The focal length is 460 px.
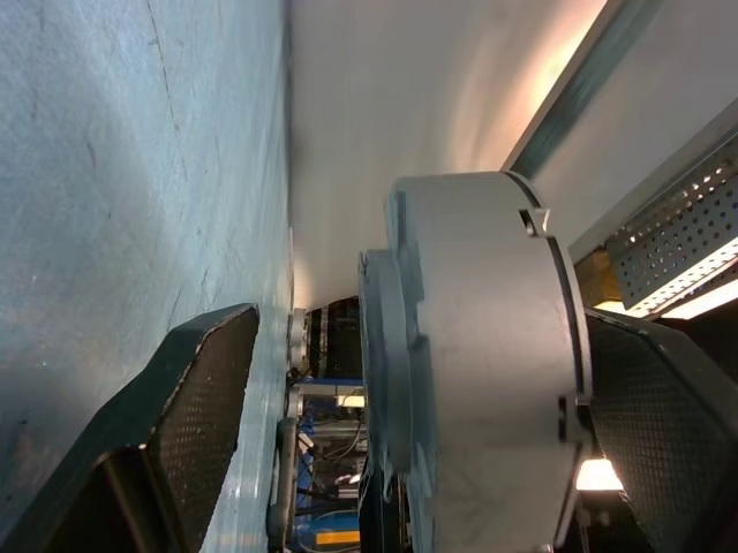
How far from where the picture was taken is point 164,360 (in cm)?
7.0

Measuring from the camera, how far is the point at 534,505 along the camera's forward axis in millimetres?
89

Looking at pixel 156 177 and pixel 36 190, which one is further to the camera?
pixel 156 177

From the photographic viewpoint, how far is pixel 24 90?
77 millimetres

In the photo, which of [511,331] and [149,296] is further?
[149,296]

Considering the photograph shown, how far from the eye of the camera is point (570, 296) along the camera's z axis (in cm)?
8.6

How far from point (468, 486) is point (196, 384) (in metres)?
0.053

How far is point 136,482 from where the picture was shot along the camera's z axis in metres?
0.059

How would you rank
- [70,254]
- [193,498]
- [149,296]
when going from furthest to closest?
[149,296]
[70,254]
[193,498]

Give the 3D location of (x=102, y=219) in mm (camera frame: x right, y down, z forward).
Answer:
(-62, -14, 105)

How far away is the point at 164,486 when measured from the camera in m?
0.062

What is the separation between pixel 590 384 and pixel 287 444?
0.734 m

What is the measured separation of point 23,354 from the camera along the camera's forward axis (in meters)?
0.079

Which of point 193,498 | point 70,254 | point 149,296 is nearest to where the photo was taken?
point 193,498

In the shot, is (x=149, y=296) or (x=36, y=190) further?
(x=149, y=296)

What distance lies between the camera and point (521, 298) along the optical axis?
0.085 metres

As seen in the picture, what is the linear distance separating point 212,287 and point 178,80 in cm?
9.8

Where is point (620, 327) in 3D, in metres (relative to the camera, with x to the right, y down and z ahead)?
(0.043, 0.008, 0.077)

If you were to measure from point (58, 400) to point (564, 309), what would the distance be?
3.96 inches

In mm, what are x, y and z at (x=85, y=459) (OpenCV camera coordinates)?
(-35, 23, 57)

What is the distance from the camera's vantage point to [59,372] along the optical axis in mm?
90

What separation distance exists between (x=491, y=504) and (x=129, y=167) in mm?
117

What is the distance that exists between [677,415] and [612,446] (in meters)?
0.017
